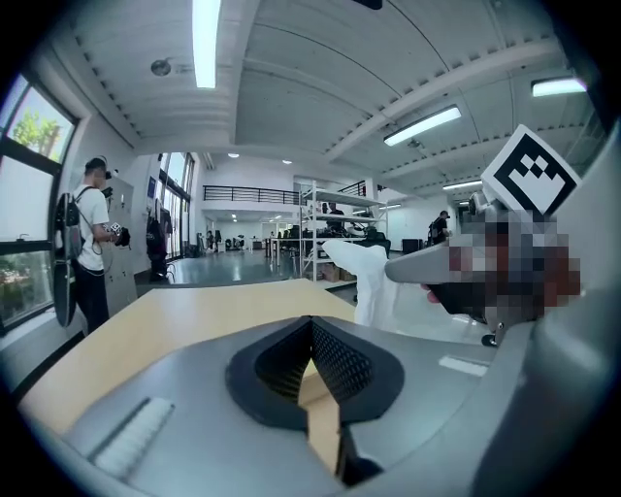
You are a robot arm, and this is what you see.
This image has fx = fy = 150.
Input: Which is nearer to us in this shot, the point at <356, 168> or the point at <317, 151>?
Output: Should be the point at <317, 151>.
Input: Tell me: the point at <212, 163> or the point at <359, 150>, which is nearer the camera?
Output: Pretty sure it's the point at <359, 150>.
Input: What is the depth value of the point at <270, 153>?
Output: Close to 7.6 feet.
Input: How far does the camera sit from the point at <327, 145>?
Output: The point at <327, 145> sits about 8.0 feet away.
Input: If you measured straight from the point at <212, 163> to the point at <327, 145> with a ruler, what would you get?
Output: They're about 12.9 feet apart.
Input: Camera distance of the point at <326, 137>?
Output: The camera is 7.3 feet from the point at <326, 137>.
